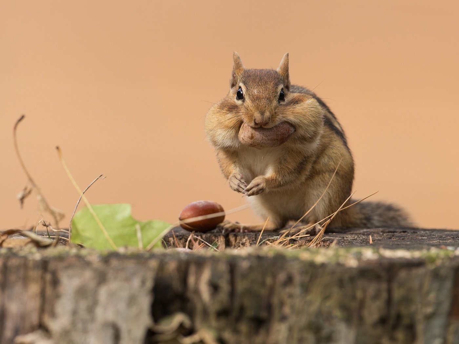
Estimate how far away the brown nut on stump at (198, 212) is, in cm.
407.6
